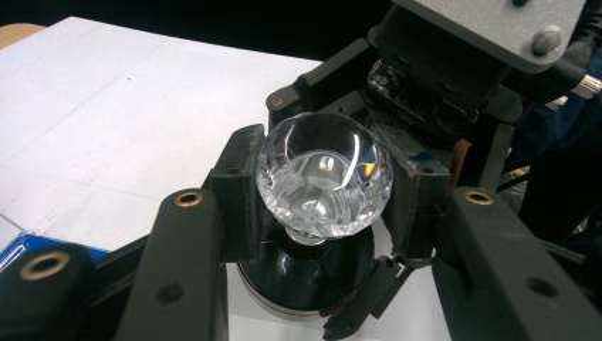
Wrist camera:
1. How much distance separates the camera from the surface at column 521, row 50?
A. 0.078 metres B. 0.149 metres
A
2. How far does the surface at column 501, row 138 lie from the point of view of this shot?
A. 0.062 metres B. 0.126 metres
B
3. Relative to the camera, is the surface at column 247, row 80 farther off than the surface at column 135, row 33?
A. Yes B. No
B
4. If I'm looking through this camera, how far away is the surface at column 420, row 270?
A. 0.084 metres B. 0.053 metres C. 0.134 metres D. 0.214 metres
D
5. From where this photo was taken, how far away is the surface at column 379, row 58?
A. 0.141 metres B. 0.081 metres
A
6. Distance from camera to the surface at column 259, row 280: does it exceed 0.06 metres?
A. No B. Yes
B
